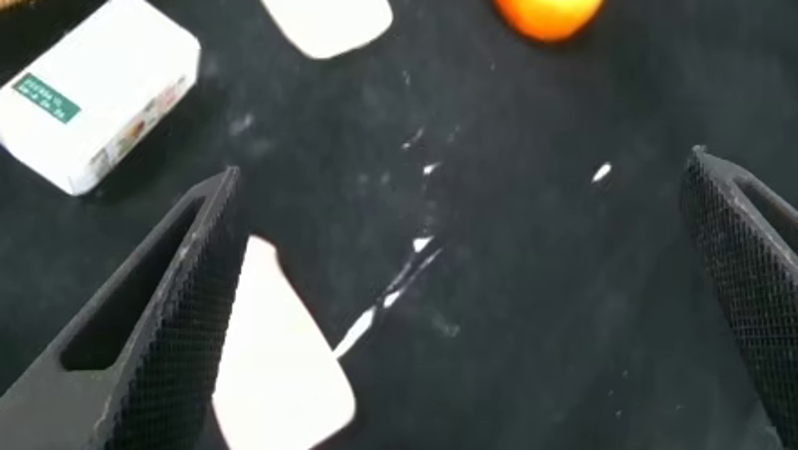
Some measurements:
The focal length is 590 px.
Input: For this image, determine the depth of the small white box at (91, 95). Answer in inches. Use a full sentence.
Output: Along the camera's viewing axis, the small white box at (91, 95) is 9.3in out.
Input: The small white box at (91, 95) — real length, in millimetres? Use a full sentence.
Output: The real-world length of the small white box at (91, 95) comes to approximately 84mm.
